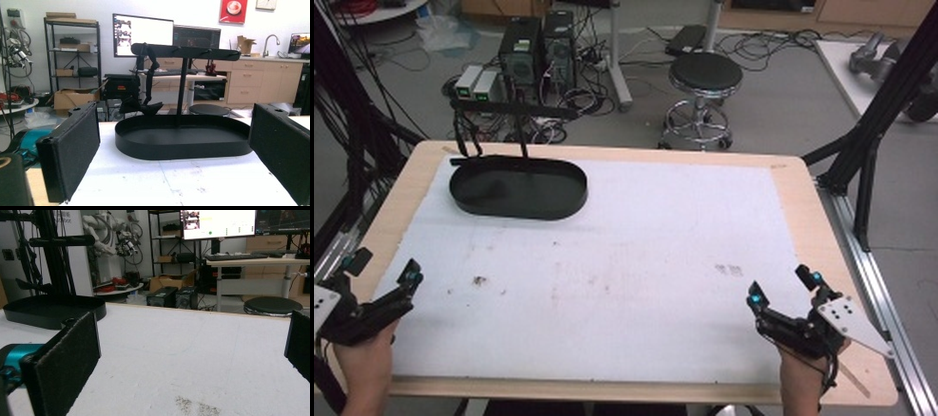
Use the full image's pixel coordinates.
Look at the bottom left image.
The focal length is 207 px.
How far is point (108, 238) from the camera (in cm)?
290.4
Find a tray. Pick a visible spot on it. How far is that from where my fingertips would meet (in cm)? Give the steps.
Where the fingertips would meet: at (186, 323), depth ≈ 11.2 cm
Tray: at (54, 312), depth ≈ 56.4 cm
Ahead = object depth − fingertip depth = 56.4 − 11.2 = 45.2 cm
Right of the fingertips ≈ -32.5 cm
Down from the fingertips ≈ -0.4 cm
Total distance = √(ahead² + right² + down²) = √(45.2² + (-32.5)² + (-0.4)²) = 55.7 cm
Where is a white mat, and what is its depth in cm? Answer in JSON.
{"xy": [197, 358], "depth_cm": 31.6}
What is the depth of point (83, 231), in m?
2.577
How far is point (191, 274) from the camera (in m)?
2.872
